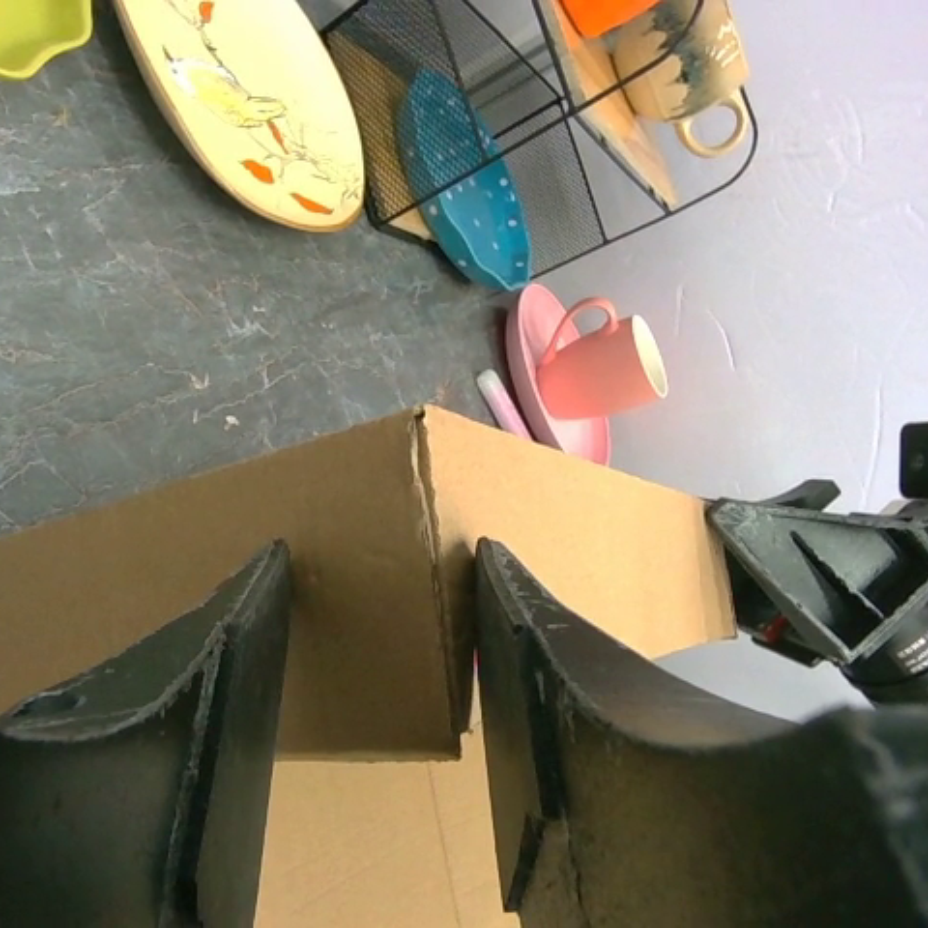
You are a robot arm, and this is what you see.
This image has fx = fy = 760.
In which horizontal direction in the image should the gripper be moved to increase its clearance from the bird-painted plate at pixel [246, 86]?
Right.

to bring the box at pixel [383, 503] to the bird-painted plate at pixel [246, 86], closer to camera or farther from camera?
Farther.

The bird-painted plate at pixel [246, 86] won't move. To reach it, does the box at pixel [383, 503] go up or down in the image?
Up.

